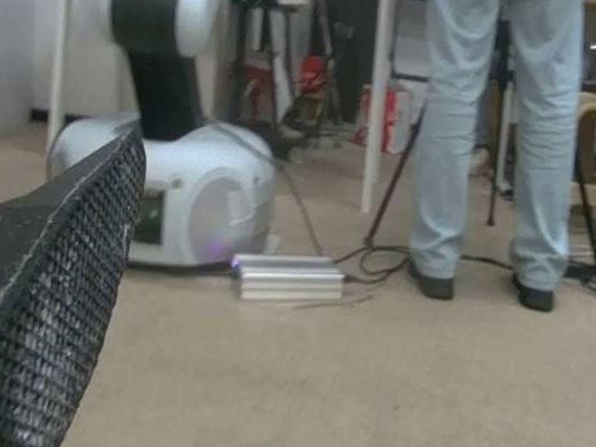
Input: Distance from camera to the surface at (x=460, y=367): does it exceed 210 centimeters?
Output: no
